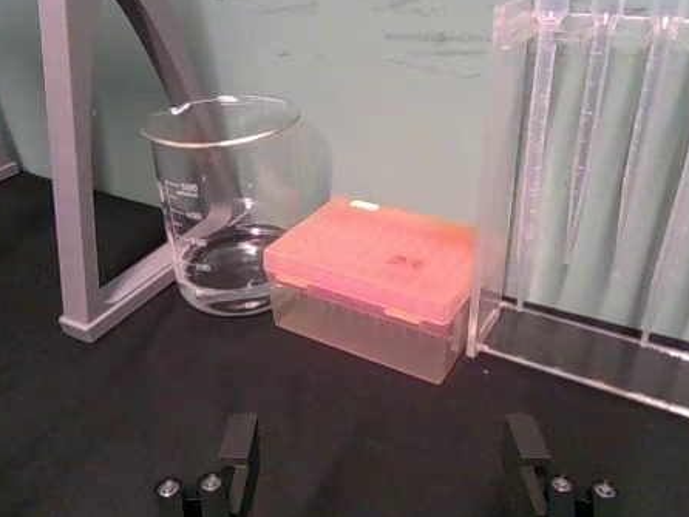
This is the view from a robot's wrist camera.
[request] The surface at column 178, row 135 or the surface at column 521, row 94: which one is nearer the camera?
A) the surface at column 521, row 94
B) the surface at column 178, row 135
[reply] A
[request] Given 170 millimetres, is the surface at column 505, row 226 nearer the camera than that?
A) No
B) Yes
[reply] A
[request] what is the distance from camera to the surface at column 127, row 172 minus the distance to the surface at column 145, row 357
A) 94 millimetres
B) 176 millimetres
[reply] B
[request] How far is the surface at column 598, row 193 from me, looking through this camera?
A) 1837 millimetres
B) 327 millimetres
C) 581 millimetres
D) 1033 millimetres
[reply] B
